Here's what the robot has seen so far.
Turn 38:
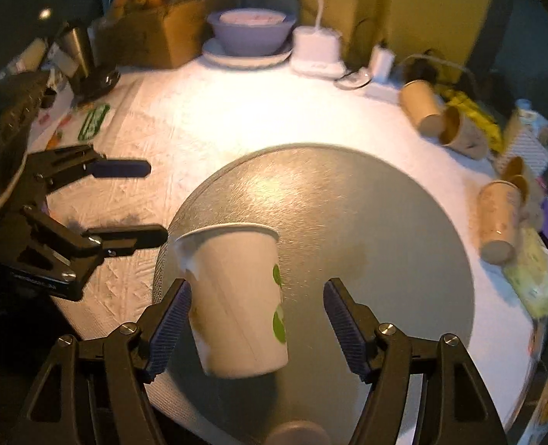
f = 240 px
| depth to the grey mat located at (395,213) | 225 mm |
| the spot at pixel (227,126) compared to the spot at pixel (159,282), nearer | the spot at pixel (159,282) |
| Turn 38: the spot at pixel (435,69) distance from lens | 279 mm |
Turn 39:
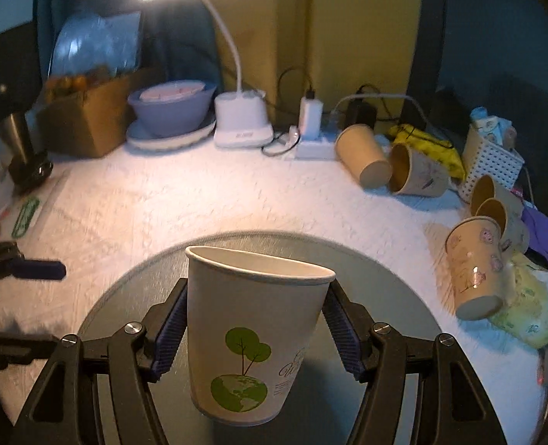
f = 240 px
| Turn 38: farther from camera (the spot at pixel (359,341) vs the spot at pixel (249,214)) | the spot at pixel (249,214) |
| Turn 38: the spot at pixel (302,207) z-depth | 221 mm |
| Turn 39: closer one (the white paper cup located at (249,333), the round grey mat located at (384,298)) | the white paper cup |
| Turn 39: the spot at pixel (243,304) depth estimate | 76 mm |
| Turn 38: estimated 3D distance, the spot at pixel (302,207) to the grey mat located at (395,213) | 102 mm |
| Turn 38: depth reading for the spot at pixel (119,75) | 310 mm |
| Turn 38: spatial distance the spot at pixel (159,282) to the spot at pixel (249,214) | 99 mm |
